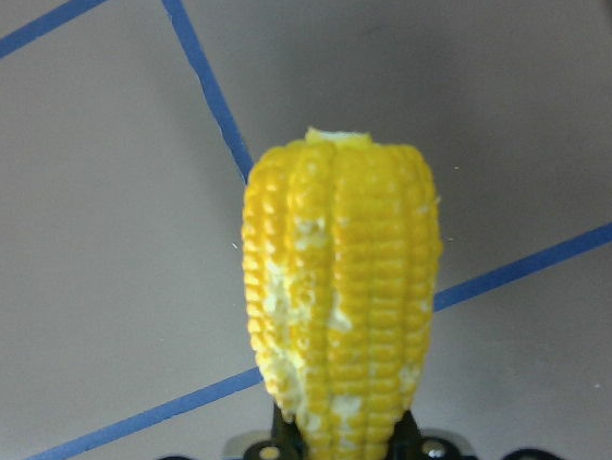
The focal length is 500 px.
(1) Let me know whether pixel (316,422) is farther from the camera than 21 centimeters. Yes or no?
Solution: No
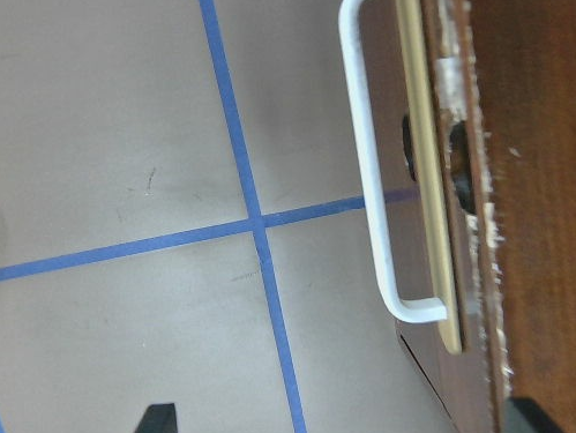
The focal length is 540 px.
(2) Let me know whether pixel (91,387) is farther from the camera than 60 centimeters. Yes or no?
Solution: No
